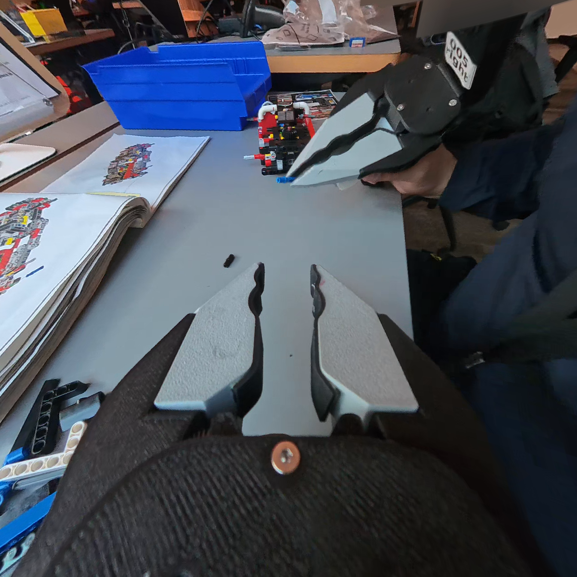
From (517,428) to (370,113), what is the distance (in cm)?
25.9

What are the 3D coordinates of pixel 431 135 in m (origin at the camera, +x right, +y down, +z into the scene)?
(0.124, -0.132, 0.209)

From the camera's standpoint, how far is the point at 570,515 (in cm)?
11.7

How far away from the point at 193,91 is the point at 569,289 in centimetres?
56.1

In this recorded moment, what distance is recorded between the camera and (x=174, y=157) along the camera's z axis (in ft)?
1.338

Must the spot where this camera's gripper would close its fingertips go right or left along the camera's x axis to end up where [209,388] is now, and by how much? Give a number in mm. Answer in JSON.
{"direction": "left", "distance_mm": 22}

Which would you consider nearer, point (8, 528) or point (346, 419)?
point (346, 419)

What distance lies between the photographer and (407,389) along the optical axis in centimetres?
6.7

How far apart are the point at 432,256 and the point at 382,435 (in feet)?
1.241

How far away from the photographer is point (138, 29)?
258.4 cm

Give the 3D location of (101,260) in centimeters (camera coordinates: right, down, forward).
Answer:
(-18.5, -2.8, 23.9)

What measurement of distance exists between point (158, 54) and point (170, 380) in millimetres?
791

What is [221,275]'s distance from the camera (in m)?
0.240

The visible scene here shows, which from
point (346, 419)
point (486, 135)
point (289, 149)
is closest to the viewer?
point (346, 419)

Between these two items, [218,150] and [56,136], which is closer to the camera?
[218,150]

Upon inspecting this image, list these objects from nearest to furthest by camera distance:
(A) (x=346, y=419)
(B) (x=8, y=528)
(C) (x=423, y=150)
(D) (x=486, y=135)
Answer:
(A) (x=346, y=419) → (B) (x=8, y=528) → (C) (x=423, y=150) → (D) (x=486, y=135)

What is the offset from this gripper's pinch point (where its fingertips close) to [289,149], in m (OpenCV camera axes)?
(0.001, -0.173, 0.175)

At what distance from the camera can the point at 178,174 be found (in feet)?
1.184

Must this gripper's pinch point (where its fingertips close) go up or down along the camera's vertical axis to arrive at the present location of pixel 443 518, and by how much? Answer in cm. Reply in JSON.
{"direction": "down", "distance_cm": 5.5}

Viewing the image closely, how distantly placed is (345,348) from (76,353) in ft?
0.732

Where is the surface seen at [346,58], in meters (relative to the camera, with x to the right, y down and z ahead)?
(0.133, -0.525, 0.552)

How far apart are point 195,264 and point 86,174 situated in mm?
294

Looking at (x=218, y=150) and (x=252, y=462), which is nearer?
(x=252, y=462)

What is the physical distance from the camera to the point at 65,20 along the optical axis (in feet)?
9.611

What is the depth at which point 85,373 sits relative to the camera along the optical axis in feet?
0.603

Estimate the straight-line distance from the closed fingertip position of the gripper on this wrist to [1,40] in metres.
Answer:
0.622

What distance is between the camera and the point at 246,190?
33.8 centimetres
